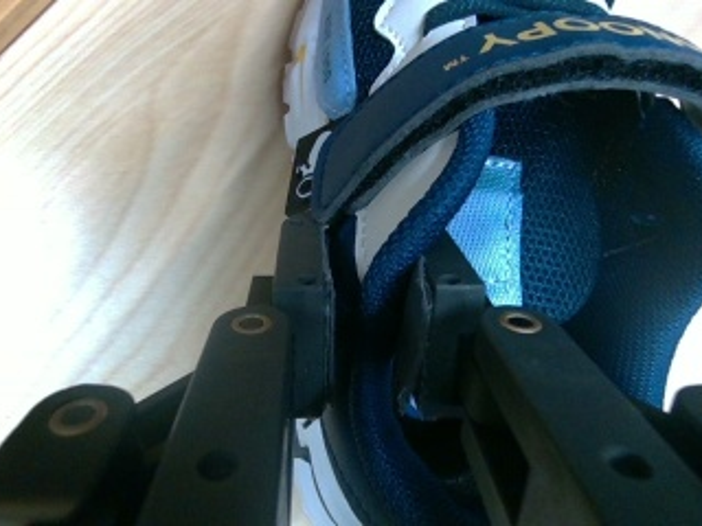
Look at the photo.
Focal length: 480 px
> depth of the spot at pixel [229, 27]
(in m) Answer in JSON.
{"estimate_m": 0.165}
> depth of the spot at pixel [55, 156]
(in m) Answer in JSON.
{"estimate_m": 0.155}
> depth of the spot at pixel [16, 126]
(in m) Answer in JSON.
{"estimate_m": 0.153}
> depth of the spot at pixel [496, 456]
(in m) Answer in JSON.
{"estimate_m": 0.072}
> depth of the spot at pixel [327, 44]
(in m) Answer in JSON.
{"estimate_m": 0.129}
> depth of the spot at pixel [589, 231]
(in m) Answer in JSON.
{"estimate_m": 0.132}
